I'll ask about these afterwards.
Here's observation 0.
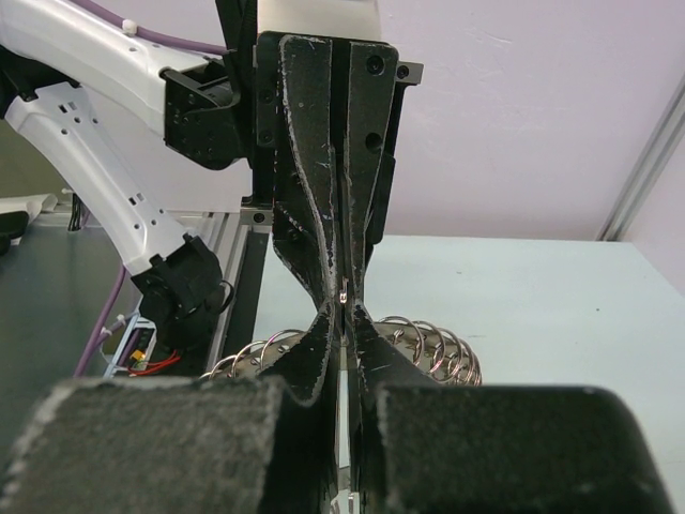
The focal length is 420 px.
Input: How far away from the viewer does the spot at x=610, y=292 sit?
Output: 684 mm
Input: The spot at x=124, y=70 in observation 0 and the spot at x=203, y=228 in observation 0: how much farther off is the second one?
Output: 440 mm
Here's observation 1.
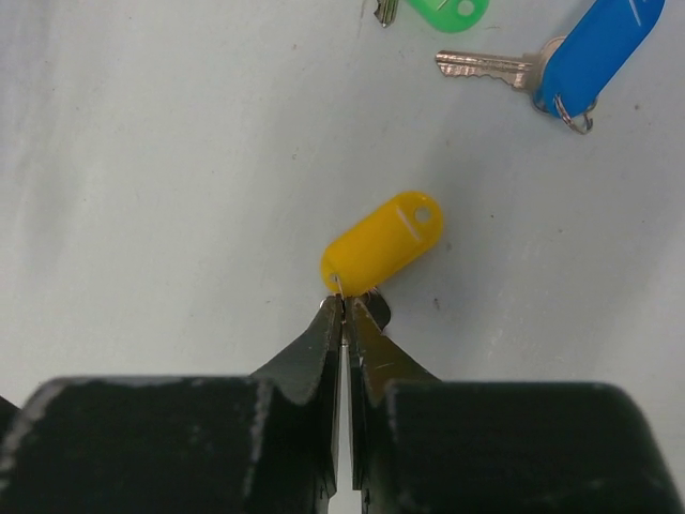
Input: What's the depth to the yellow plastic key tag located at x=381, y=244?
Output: 146 mm
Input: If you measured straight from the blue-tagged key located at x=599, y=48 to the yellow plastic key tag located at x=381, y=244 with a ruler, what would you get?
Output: 87 mm
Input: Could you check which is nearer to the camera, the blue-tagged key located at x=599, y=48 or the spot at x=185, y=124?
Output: the blue-tagged key located at x=599, y=48
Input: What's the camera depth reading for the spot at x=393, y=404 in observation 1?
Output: 33 mm
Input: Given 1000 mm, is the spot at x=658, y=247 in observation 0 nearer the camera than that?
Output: yes
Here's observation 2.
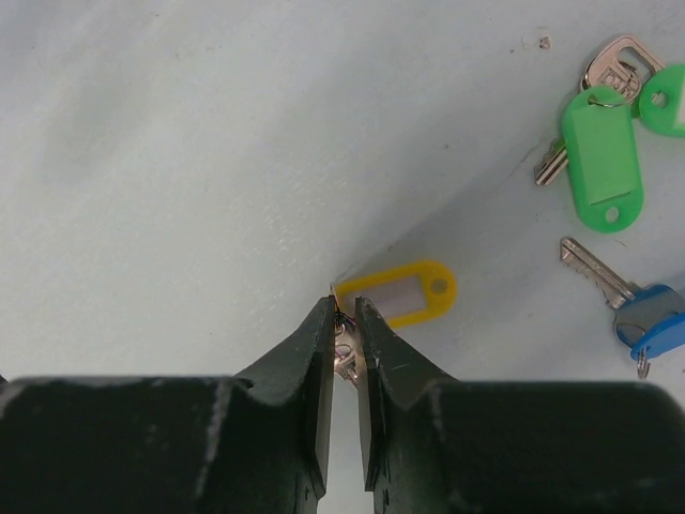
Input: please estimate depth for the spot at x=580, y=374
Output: 153 mm
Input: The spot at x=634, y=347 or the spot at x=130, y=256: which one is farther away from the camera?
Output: the spot at x=130, y=256
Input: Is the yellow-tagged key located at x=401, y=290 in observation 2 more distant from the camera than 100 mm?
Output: yes
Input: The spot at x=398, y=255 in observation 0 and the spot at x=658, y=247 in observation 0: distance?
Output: 462 mm
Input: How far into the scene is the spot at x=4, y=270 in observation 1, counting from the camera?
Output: 199 mm
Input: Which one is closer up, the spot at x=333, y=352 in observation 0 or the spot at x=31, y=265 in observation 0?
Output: the spot at x=333, y=352 in observation 0
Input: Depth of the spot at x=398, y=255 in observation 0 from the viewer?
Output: 730 mm
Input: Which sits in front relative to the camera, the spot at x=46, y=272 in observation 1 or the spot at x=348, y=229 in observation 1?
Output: the spot at x=348, y=229 in observation 1
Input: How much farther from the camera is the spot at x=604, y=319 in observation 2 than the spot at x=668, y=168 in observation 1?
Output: 22 mm
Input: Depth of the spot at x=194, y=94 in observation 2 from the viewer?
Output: 154 mm
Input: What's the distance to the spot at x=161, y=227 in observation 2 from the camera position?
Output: 161 mm
